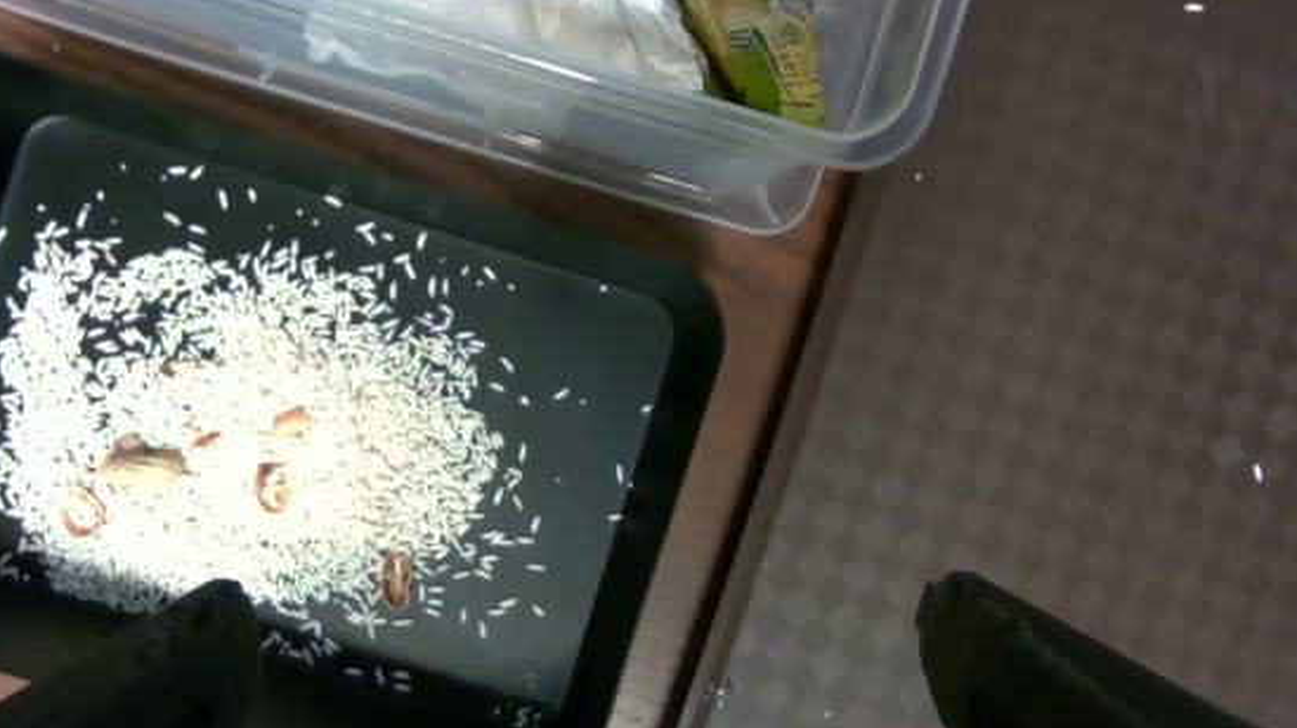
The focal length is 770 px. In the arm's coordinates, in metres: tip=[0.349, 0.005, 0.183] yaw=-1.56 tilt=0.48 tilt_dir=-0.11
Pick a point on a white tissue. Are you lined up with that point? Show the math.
White tissue: pixel (485, 5)
Where the gripper would land: (549, 447)
Error right in the image ≈ -0.024 m
Error up in the image ≈ 0.156 m
Image right, in the arm's axes = (cos(yaw), sin(yaw)) = (cos(-1.56), sin(-1.56)) = (0.011, -1.000)
Image up, in the arm's axes = (-sin(yaw), cos(yaw)) = (1.000, 0.011)
Move = error right · image right + error up · image up = -0.024 · (0.011, -1.000) + 0.156 · (1.000, 0.011) = (0.156, 0.026) m
Goal = tip + move = (0.349, 0.005) + (0.156, 0.026) = (0.505, 0.031) m
Distance to move = √(0.156² + 0.026²) = 0.158 m
Lined up (within 0.02 m)? 0.158 ≥ 0.02, so no
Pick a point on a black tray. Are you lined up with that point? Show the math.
Black tray: pixel (695, 403)
Where the gripper would land: (549, 447)
Error right in the image ≈ 0.051 m
Error up in the image ≈ 0.017 m
Image right, in the arm's axes = (cos(yaw), sin(yaw)) = (cos(-1.56), sin(-1.56)) = (0.011, -1.000)
Image up, in the arm's axes = (-sin(yaw), cos(yaw)) = (1.000, 0.011)
Move = error right · image right + error up · image up = 0.051 · (0.011, -1.000) + 0.017 · (1.000, 0.011) = (0.018, -0.051) m
Goal = tip + move = (0.349, 0.005) + (0.018, -0.051) = (0.367, -0.046) m
Distance to move = √(0.018² + (-0.051)²) = 0.054 m
Lined up (within 0.02 m)? 0.054 ≥ 0.02, so no
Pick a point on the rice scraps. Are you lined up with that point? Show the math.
Rice scraps: pixel (249, 440)
Where the gripper would land: (549, 447)
Error right in the image ≈ -0.110 m
Error up in the image ≈ 0.001 m
Image right, in the arm's axes = (cos(yaw), sin(yaw)) = (cos(-1.56), sin(-1.56)) = (0.011, -1.000)
Image up, in the arm's axes = (-sin(yaw), cos(yaw)) = (1.000, 0.011)
Move = error right · image right + error up · image up = -0.110 · (0.011, -1.000) + 0.001 · (1.000, 0.011) = (0.000, 0.110) m
Goal = tip + move = (0.349, 0.005) + (0.000, 0.110) = (0.349, 0.115) m
Distance to move = √(0.000² + 0.110²) = 0.110 m
Lined up (within 0.02 m)? 0.110 ≥ 0.02, so no
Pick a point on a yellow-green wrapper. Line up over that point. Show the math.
Yellow-green wrapper: pixel (754, 27)
Where the gripper would land: (549, 447)
Error right in the image ≈ 0.058 m
Error up in the image ≈ 0.132 m
Image right, in the arm's axes = (cos(yaw), sin(yaw)) = (cos(-1.56), sin(-1.56)) = (0.011, -1.000)
Image up, in the arm's axes = (-sin(yaw), cos(yaw)) = (1.000, 0.011)
Move = error right · image right + error up · image up = 0.058 · (0.011, -1.000) + 0.132 · (1.000, 0.011) = (0.133, -0.057) m
Goal = tip + move = (0.349, 0.005) + (0.133, -0.057) = (0.482, -0.052) m
Distance to move = √(0.133² + (-0.057)²) = 0.145 m
Lined up before moving (within 0.02 m)? 0.145 ≥ 0.02, so no
